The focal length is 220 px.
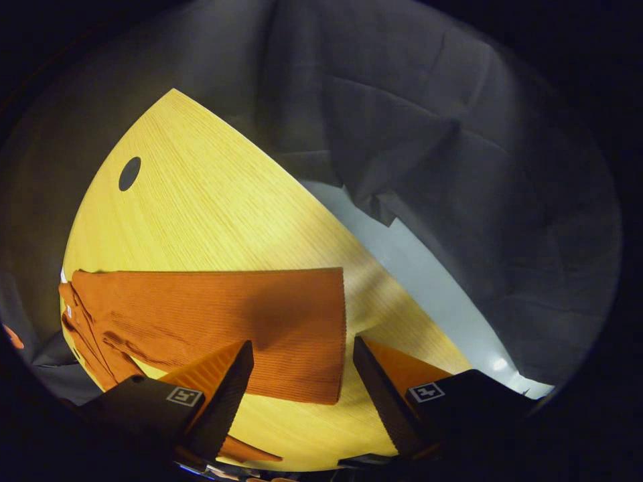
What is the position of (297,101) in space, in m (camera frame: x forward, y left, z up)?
(0.418, 0.049, 0.387)

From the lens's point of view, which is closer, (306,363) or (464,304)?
(306,363)

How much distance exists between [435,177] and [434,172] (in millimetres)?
19

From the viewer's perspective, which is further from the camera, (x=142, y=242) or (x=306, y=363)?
(x=142, y=242)

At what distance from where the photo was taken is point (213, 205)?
0.544ft

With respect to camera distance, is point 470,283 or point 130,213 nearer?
point 130,213

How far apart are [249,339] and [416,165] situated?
60.0 centimetres

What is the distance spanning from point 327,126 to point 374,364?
0.582 metres

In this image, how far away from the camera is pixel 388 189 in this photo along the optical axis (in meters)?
0.690

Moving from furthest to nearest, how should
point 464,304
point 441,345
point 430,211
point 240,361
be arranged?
point 464,304
point 430,211
point 441,345
point 240,361

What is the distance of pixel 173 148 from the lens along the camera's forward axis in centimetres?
18.3

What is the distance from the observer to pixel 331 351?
14.0 cm

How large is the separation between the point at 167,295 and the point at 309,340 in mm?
143

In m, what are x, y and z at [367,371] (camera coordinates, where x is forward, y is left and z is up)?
(0.105, -0.030, -0.088)

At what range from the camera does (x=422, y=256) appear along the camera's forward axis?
80.8cm

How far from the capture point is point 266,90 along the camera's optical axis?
1.175 ft

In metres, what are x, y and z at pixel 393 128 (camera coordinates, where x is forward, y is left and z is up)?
(0.413, -0.172, 0.292)

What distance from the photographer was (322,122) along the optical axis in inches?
19.13

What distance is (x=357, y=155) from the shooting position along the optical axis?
0.562 m

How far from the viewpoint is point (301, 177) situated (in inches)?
28.86

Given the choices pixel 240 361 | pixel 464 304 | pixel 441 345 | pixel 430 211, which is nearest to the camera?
pixel 240 361

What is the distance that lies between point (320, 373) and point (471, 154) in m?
0.529

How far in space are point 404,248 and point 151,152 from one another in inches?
33.77
